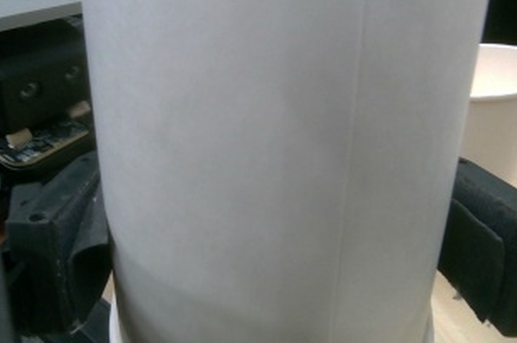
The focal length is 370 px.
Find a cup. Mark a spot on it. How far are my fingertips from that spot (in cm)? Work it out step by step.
Where the fingertips would meet: pixel (260, 162), depth ≈ 11.2 cm
Cup: pixel (280, 108), depth ≈ 4.8 cm
Forward = object depth - fingertip depth = 4.8 - 11.2 = -6.4 cm
Right of the fingertips ≈ -0.2 cm
Down from the fingertips ≈ -1.1 cm
Straight-line distance = √(forward² + right² + down²) = √((-6.4)² + (-0.2)² + (-1.1)²) = 6.5 cm
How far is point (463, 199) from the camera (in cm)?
7.6
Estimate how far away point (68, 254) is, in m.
0.066
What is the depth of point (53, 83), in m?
0.142
